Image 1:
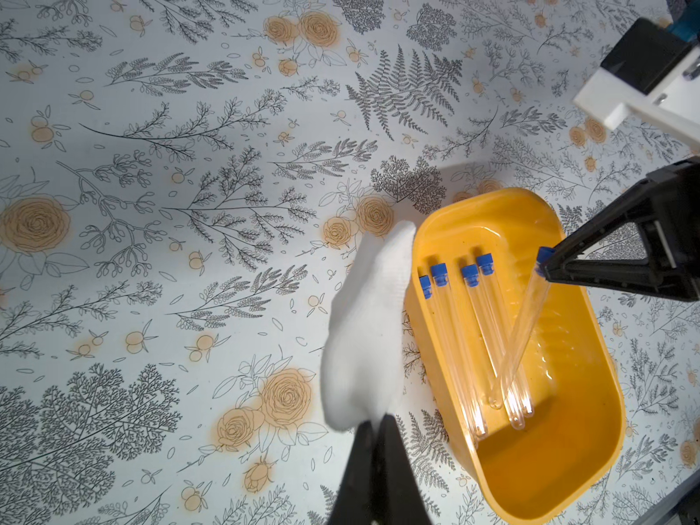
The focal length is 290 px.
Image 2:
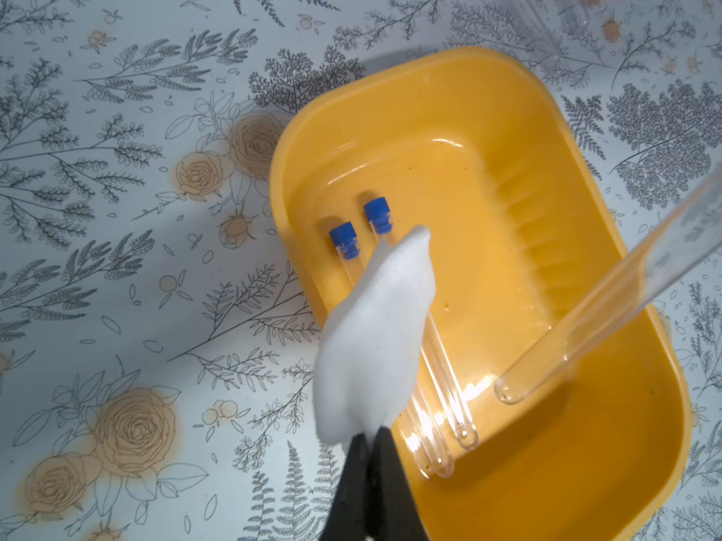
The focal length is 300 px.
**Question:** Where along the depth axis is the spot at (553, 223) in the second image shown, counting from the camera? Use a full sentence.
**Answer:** Looking through the camera, the spot at (553, 223) in the second image shown is about 19.0 cm away.

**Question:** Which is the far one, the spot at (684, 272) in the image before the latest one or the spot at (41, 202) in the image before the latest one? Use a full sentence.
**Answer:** Checking the spot at (684, 272) in the image before the latest one against the spot at (41, 202) in the image before the latest one, the farther from the camera turns out to be the spot at (41, 202) in the image before the latest one.

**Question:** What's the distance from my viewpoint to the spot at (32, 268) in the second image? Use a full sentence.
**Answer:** The distance between the camera and the spot at (32, 268) in the second image comes out to 17.0 cm.

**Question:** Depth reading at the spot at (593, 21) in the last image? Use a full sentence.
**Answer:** Looking through the camera, the spot at (593, 21) in the last image is about 26.2 cm away.

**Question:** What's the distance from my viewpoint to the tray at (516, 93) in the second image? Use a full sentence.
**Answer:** The distance between the lens and the tray at (516, 93) in the second image is 17.0 cm.

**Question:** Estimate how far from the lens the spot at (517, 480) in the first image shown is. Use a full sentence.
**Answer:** The picture puts the spot at (517, 480) in the first image shown at a depth of 25.1 cm.

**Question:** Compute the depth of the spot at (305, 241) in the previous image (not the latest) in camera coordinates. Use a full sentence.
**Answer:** The distance between the camera and the spot at (305, 241) in the previous image (not the latest) comes out to 27.4 cm.

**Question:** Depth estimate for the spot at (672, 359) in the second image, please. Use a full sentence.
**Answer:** The estimated depth of the spot at (672, 359) in the second image from the camera is 16.0 cm.

